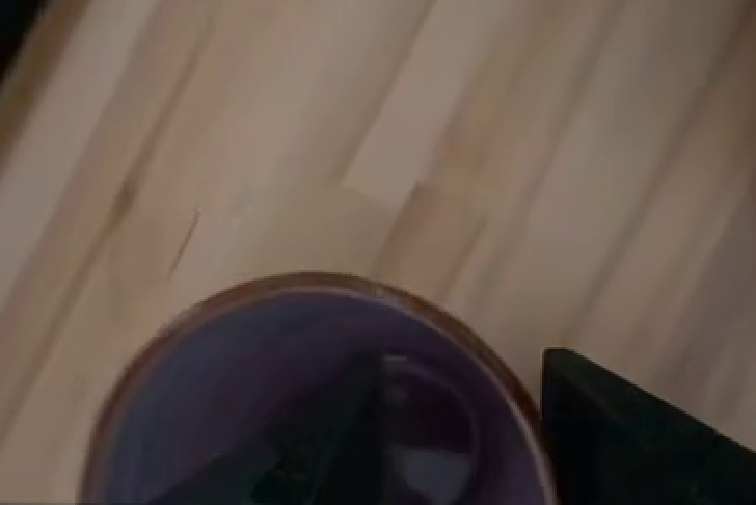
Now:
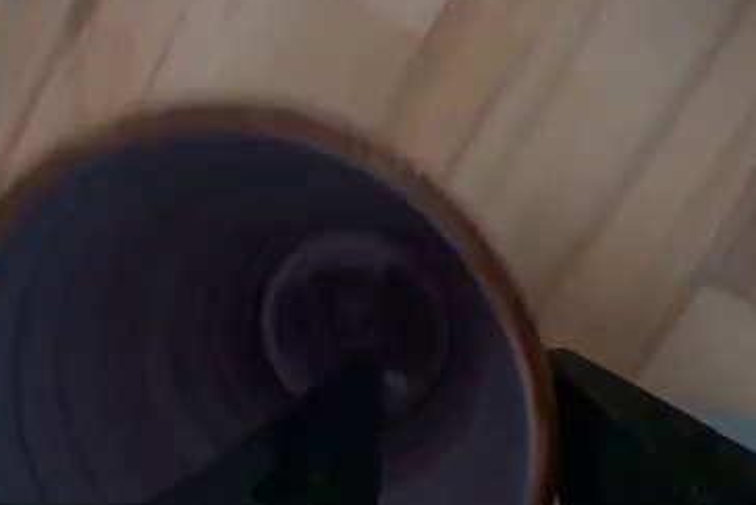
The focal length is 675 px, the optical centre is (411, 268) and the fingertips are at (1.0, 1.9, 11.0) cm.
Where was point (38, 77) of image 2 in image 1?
[80, 270]
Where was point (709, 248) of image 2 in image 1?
[662, 362]
